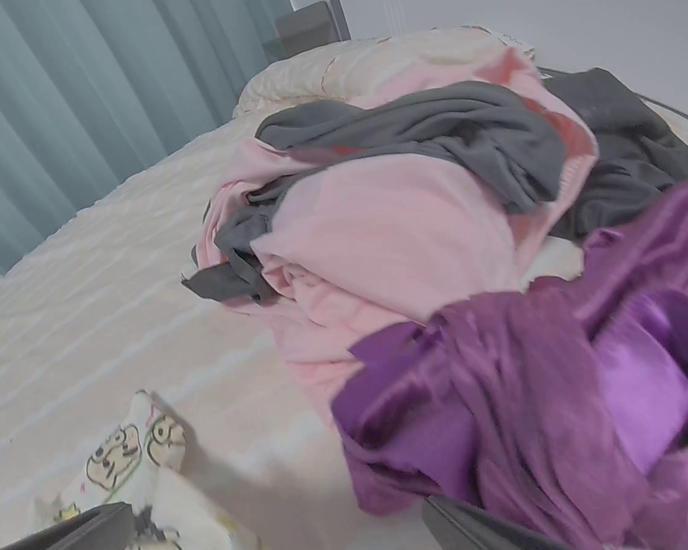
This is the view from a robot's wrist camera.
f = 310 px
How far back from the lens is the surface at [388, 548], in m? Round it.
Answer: Estimated at 0.11 m.
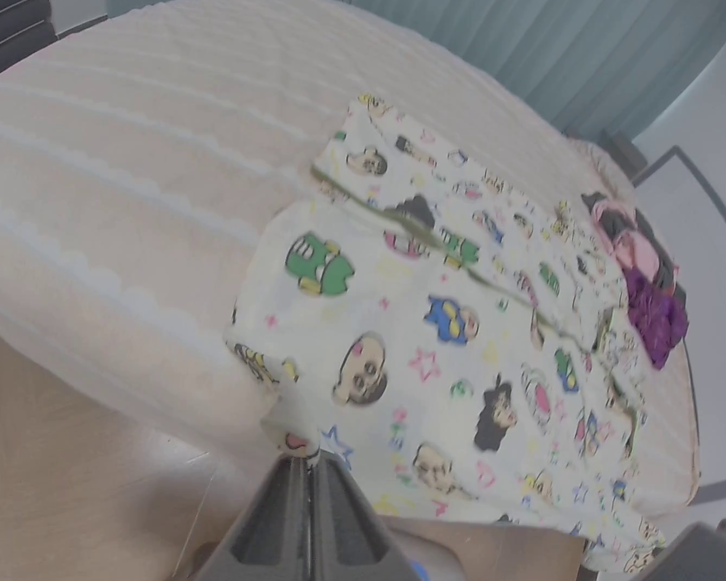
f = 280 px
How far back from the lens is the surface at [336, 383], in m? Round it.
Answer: Estimated at 0.15 m.
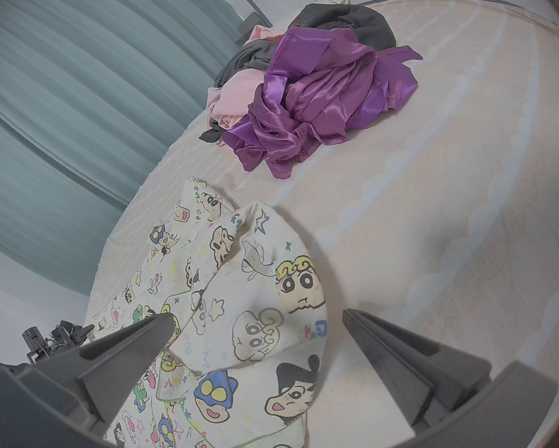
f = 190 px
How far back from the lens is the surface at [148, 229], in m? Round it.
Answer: Estimated at 0.44 m.
